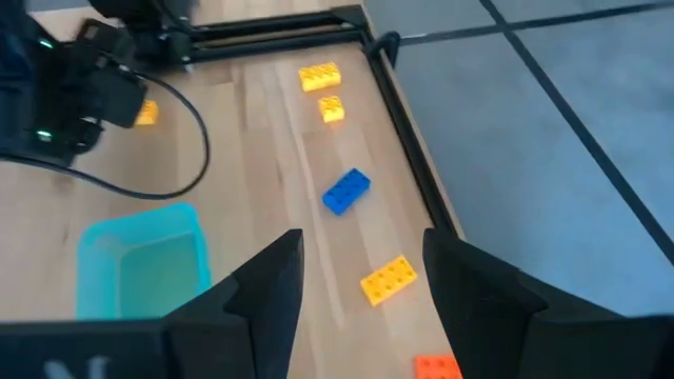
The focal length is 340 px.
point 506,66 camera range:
177 centimeters.
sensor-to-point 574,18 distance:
198 centimeters.
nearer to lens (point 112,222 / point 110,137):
Point 112,222.
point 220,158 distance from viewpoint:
51 centimeters.
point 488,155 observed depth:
151 centimeters.
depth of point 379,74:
59 centimeters.
